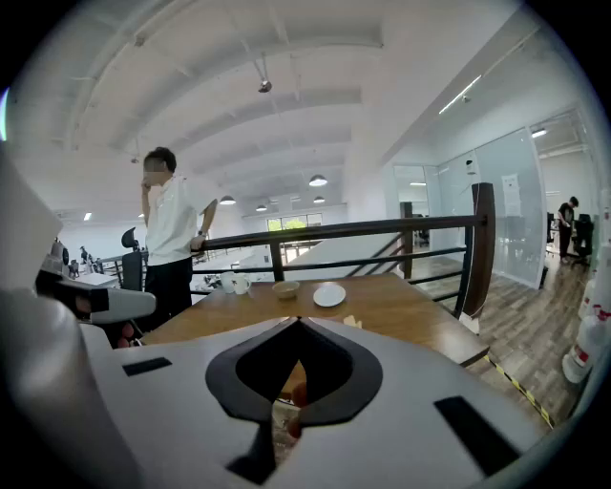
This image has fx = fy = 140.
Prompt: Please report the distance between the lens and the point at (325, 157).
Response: 3.7 metres

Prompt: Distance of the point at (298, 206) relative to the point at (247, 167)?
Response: 2.3 metres

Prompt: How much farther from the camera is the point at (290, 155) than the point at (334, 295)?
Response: 3.0 metres

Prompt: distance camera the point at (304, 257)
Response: 2.2 metres

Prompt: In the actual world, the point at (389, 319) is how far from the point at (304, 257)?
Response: 1.8 metres

